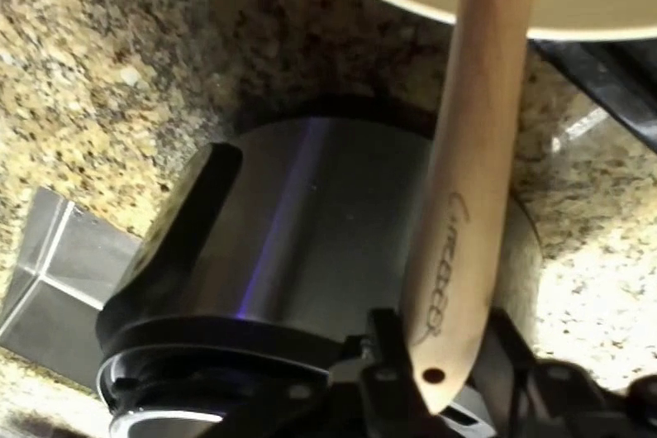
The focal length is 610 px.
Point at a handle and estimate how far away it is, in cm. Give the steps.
Position in the image: (451, 262)
Edge pixels: (425, 194), (506, 208)
Apparent size = sqrt((506 - 425)^2 + (208 - 194)^2) = 82 px
Actual size ≈ 2.0 cm
Distance from the camera = focal length * actual size / apparent size = 610 * 2.0 / 82 = 14.9 cm
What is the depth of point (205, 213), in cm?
30.9
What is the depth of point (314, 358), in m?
0.244
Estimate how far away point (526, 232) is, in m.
0.349
